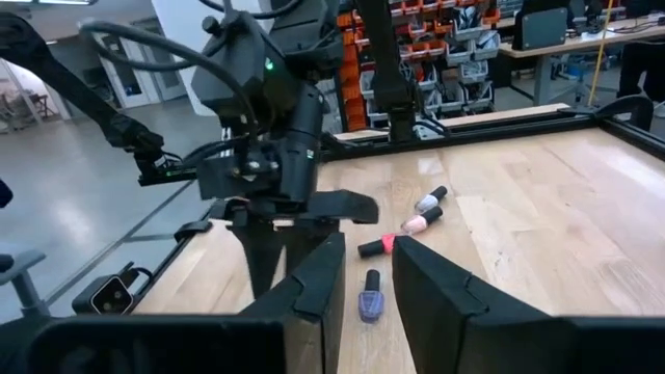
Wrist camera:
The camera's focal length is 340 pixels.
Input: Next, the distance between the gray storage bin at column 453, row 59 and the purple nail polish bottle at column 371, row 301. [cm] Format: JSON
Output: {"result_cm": 210.9}
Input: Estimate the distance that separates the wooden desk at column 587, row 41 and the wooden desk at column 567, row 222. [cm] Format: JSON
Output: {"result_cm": 201.5}
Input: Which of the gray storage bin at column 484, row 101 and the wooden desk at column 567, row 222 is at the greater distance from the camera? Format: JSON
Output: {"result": "gray storage bin"}
